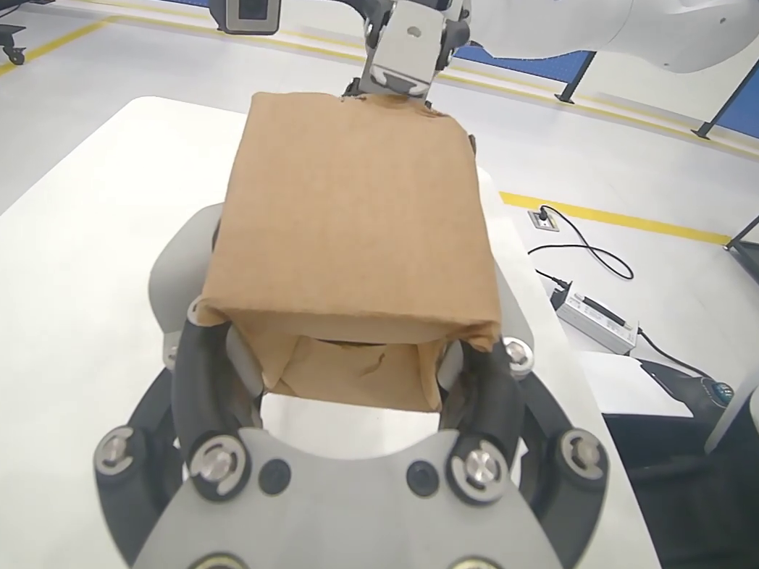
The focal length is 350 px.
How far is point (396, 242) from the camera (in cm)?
8.8
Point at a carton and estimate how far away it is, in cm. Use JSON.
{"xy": [350, 221], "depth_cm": 9.2}
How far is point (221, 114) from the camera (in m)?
0.547
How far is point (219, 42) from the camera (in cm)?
250.7
